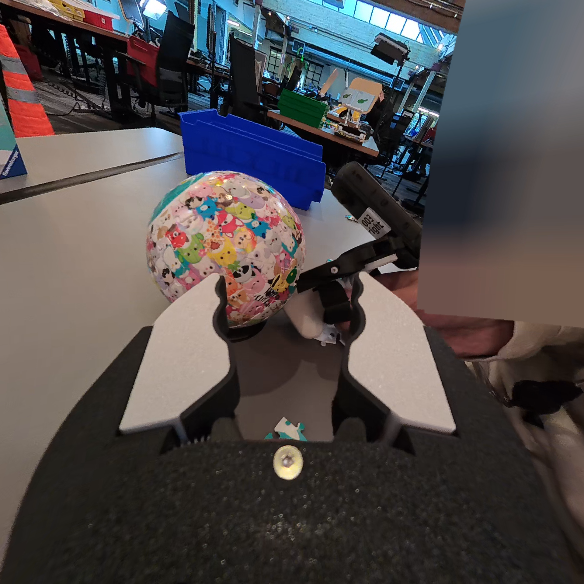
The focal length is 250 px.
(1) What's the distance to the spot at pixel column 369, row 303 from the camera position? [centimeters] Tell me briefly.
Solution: Looks like 10.0 centimetres.
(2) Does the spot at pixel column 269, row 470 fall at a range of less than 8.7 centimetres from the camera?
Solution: Yes
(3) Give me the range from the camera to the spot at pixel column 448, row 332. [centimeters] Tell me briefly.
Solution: Looks like 20.9 centimetres.
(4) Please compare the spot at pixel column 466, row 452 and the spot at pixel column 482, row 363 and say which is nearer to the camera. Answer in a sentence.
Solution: The closer one is the spot at pixel column 466, row 452.
